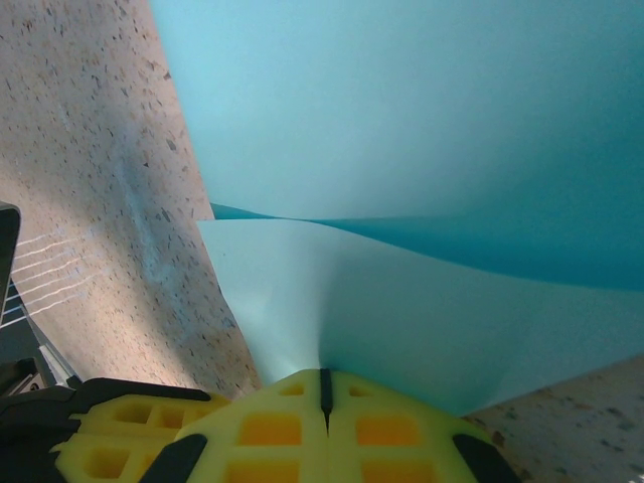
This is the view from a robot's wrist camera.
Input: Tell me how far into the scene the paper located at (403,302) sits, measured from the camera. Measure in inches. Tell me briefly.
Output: Around 2.7 inches.
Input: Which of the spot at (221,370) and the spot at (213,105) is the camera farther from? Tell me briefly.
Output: The spot at (221,370) is the more distant one.
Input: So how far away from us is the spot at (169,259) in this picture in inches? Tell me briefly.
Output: Approximately 5.3 inches.
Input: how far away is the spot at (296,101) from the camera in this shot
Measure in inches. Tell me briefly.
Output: 2.7 inches or so.
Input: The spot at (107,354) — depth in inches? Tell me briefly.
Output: About 10.9 inches from the camera.
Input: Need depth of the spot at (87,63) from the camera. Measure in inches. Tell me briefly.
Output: I'd say 4.7 inches.
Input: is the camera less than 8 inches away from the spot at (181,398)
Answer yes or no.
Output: yes
